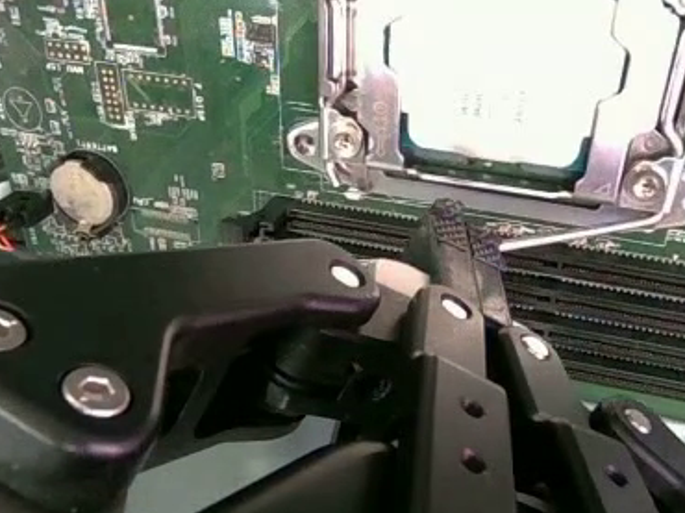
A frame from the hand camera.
1. Tell me the distance between the camera and the cpu @ (x=504, y=60).
[A] 31.0 centimeters [B] 15.4 centimeters [C] 62.2 centimeters [D] 7.7 centimeters
[B]
2. Give me the depth of pixel (x=124, y=265).
[A] 9.3 centimeters [B] 5.4 centimeters
[A]
3. depth check: pixel (x=124, y=37) vs the metal-framed socket @ (x=358, y=41), which is farther
[A] the metal-framed socket @ (x=358, y=41) [B] pixel (x=124, y=37)
[B]
4. How far does the green motherboard @ (x=154, y=34) lie from the point of view of this shot?
[A] 49.1 centimeters [B] 11.6 centimeters [C] 18.8 centimeters [D] 30.4 centimeters
[C]
5. Determine whether pixel (x=8, y=271) or pixel (x=376, y=239) is closer to the camera.
[A] pixel (x=376, y=239) [B] pixel (x=8, y=271)
[B]
6. Compare the depth of pixel (x=626, y=243) and pixel (x=537, y=508); which is closer to the camera?
[A] pixel (x=537, y=508) [B] pixel (x=626, y=243)
[A]
7. Find the depth of pixel (x=624, y=417).
[A] 36.3 centimeters [B] 11.1 centimeters [C] 20.1 centimeters [D] 65.6 centimeters
[B]
8. Find the real distance, not the image one, between the cpu @ (x=504, y=60) and the green motherboard @ (x=154, y=34).
[A] 5.7 centimeters [B] 8.7 centimeters [C] 3.7 centimeters
[B]
